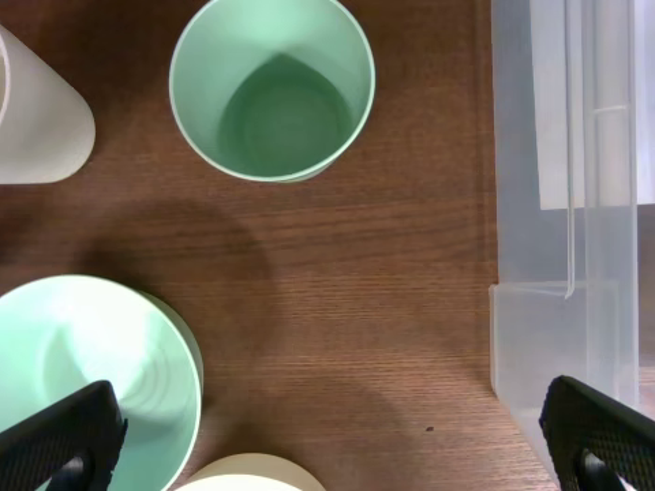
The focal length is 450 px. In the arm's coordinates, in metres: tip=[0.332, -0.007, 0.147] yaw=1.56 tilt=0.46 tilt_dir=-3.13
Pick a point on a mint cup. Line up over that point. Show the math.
Mint cup: at (73, 332)
Spot straight below the gripper: (337, 307)
Gap right in the picture ≈ -0.150 m
Gap up in the picture ≈ -0.017 m
Picture right, in the arm's axes = (cos(yaw), sin(yaw)) = (cos(1.56), sin(1.56)) = (0.011, 1.000)
Picture up, in the arm's axes = (-sin(yaw), cos(yaw)) = (-1.000, 0.011)
Move = gap right * picture right + gap up * picture up = -0.150 * (0.011, 1.000) + (-0.017) * (-1.000, 0.011) = (0.015, -0.150) m
Target = tip + move = (0.332, -0.007) + (0.015, -0.150) = (0.347, -0.157) m
Length of the move = sqrt(0.015^2 + (-0.150)^2) = 0.151 m
Already lined up (within 0.02 m)? 0.151 >= 0.02, so no
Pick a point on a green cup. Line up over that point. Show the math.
Green cup: at (273, 67)
Spot straight below the gripper: (337, 307)
Gap right in the picture ≈ -0.035 m
Gap up in the picture ≈ 0.127 m
Picture right, in the arm's axes = (cos(yaw), sin(yaw)) = (cos(1.56), sin(1.56)) = (0.011, 1.000)
Picture up, in the arm's axes = (-sin(yaw), cos(yaw)) = (-1.000, 0.011)
Move = gap right * picture right + gap up * picture up = -0.035 * (0.011, 1.000) + 0.127 * (-1.000, 0.011) = (-0.127, -0.034) m
Target = tip + move = (0.332, -0.007) + (-0.127, -0.034) = (0.205, -0.041) m
Length of the move = sqrt((-0.127)^2 + (-0.034)^2) = 0.131 m
Already lined up (within 0.02 m)? 0.131 >= 0.02, so no
